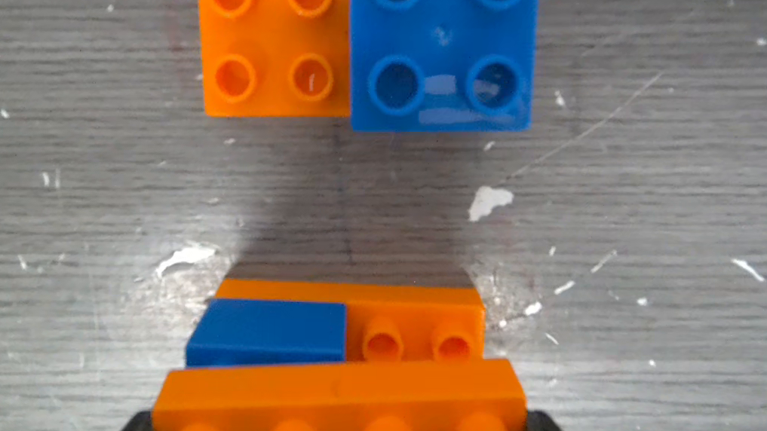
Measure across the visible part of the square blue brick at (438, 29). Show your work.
Actual size ≈ 3.0 cm
Endpoints: (351, 29), (535, 30)
Apparent size = √((535 - 351)² + (30 - 29)²) = 184 px
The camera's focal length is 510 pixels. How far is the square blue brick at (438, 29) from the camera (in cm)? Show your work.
Depth = focal length × actual size / apparent size = 510 × 3.0 / 184 = 8.3 cm
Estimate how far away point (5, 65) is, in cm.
11.8
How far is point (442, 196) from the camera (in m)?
0.119
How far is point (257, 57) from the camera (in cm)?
10.5
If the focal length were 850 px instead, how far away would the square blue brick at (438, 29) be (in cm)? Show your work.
Depth = focal length × actual size / apparent size = 850 × 3.0 / 184 = 13.9 cm
